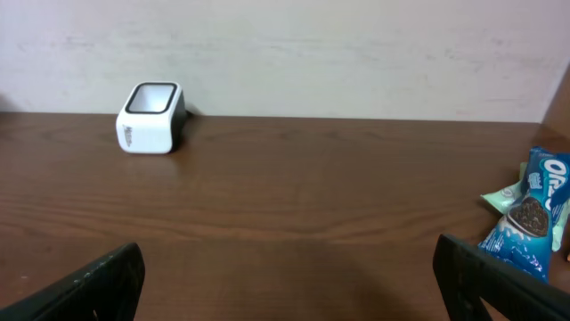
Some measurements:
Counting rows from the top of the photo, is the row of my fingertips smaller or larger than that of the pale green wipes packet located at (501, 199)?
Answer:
Larger
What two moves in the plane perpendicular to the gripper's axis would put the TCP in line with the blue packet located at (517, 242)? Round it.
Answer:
23cm right, 12cm down
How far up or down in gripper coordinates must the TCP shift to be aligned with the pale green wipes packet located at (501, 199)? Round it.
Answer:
12cm down
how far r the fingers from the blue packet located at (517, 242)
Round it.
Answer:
30cm
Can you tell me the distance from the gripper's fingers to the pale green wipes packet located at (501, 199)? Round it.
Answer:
37cm
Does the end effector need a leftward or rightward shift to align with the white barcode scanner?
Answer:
Left
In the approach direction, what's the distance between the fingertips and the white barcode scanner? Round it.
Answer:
36cm
